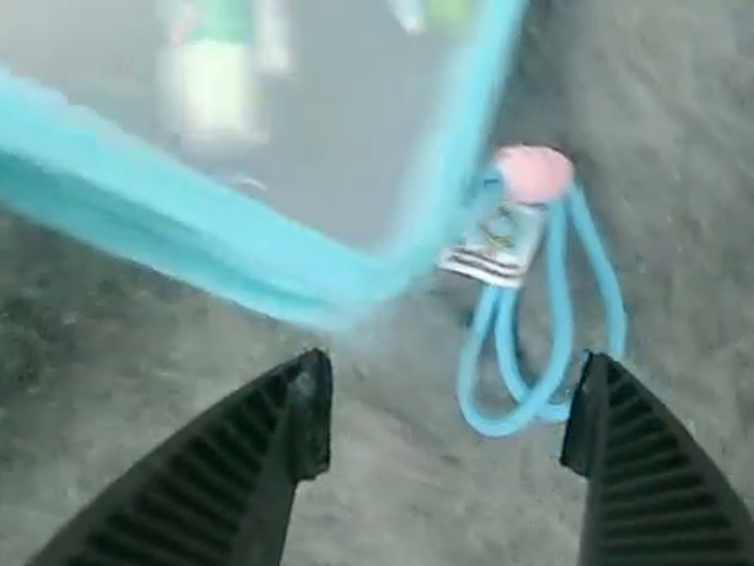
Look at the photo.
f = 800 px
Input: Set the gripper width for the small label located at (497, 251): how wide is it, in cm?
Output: 2.4 cm
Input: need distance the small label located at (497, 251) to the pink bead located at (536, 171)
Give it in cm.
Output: 2.9 cm
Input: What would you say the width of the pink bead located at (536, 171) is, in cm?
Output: 2.4 cm
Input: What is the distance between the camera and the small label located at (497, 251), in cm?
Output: 26.6 cm
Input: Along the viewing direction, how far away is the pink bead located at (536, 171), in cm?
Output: 26.3 cm
